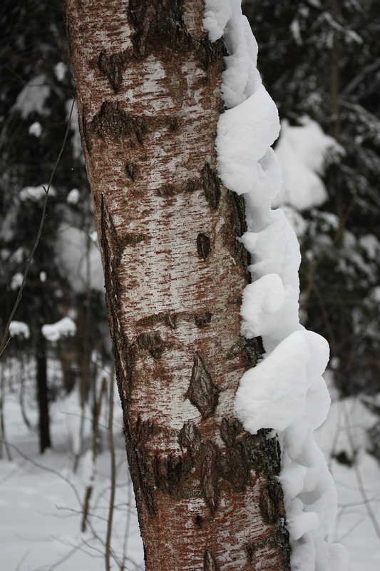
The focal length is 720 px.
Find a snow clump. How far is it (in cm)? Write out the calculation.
Pixel: (59, 329)
Edge pixels: (42, 334), (75, 324)
Size in the image = sqrt((75 - 42)^2 + (334 - 324)^2) = 34 px
Real size ≈ 19.1 cm
Depth = focal length * real size / size in the image = 720 * 19.1 / 34 = 404.5 cm
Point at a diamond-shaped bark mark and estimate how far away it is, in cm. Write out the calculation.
Pixel: (202, 388)
Edge pixels: (196, 352), (207, 417)
Size in the image = sqrt((207 - 196)^2 + (417 - 352)^2) = 66 px
Real size ≈ 11.4 cm
Depth = focal length * real size / size in the image = 720 * 11.4 / 66 = 124.4 cm
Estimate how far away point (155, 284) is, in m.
1.240
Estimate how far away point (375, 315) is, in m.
5.287
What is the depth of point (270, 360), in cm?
127.5
